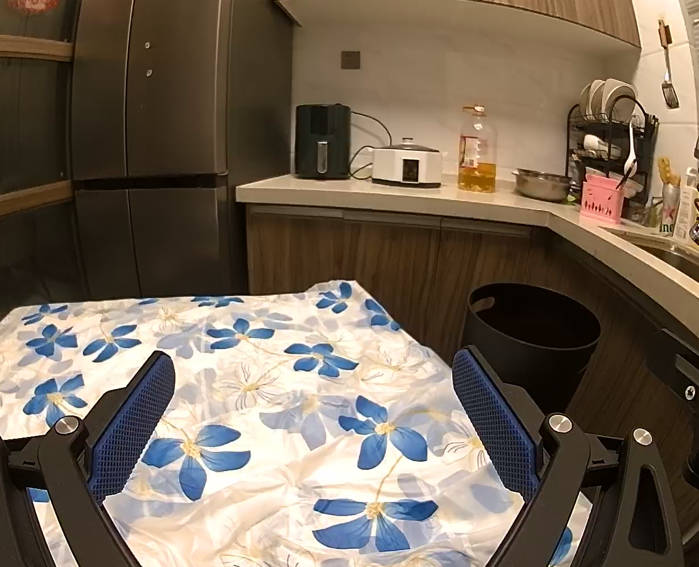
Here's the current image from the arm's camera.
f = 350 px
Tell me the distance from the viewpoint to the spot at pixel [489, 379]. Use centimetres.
9.0 centimetres
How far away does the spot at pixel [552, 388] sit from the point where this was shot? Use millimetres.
385 millimetres
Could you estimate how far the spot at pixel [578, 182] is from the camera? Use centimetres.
119.5 centimetres
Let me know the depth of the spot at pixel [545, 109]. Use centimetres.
125.8 centimetres
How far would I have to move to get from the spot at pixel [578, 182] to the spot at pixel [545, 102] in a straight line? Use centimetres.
40.5 centimetres
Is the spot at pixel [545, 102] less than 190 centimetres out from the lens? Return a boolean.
true
